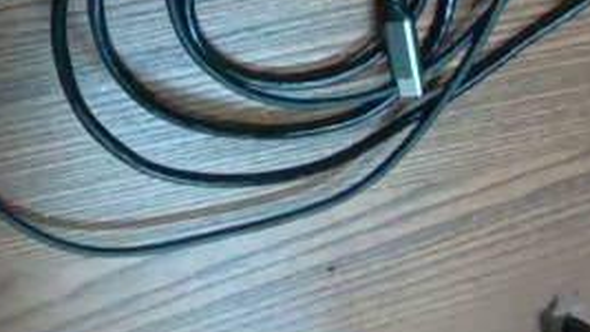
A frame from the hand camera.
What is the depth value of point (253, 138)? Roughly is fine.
Roughly 10 in
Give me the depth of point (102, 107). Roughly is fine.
Roughly 10 in
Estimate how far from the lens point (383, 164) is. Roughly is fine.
Roughly 11 in
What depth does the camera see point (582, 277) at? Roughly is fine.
Roughly 15 in
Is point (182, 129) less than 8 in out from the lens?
No
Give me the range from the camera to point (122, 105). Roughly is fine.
Roughly 10 in
